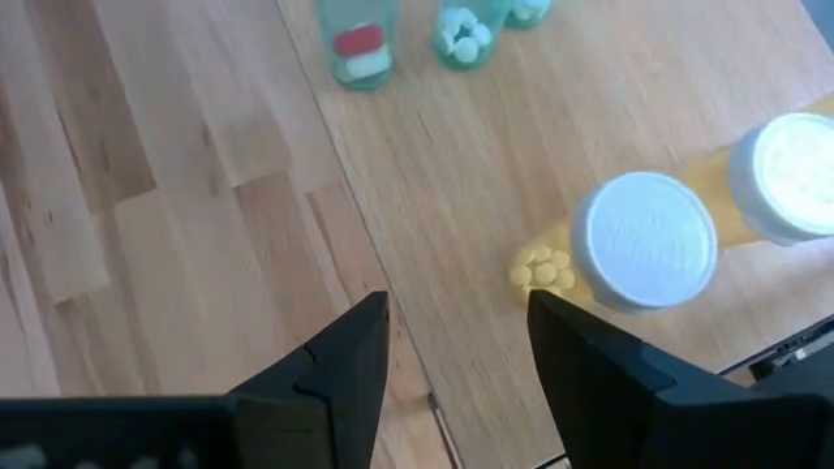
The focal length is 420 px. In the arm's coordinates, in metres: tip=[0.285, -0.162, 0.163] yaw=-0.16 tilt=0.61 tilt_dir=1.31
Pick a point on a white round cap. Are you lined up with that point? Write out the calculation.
White round cap: at (644, 240)
Spot straight below the gripper: (453, 312)
Error right in the image ~ 0.028 m
Error up in the image ~ 0.010 m
Image right, in the arm's axes = (cos(yaw), sin(yaw)) = (cos(-0.16), sin(-0.16)) = (0.987, -0.159)
Image up, in the arm's axes = (-sin(yaw), cos(yaw)) = (0.159, 0.987)
Move = error right * image right + error up * image up = 0.028 * (0.987, -0.159) + 0.010 * (0.159, 0.987) = (0.029, 0.005) m
New position = tip + move = (0.285, -0.162) + (0.029, 0.005) = (0.314, -0.157) m
Length of the move = sqrt(0.029**2 + 0.005**2) = 0.029 m
Lined up (within 0.02 m)? 0.029 >= 0.02, so no
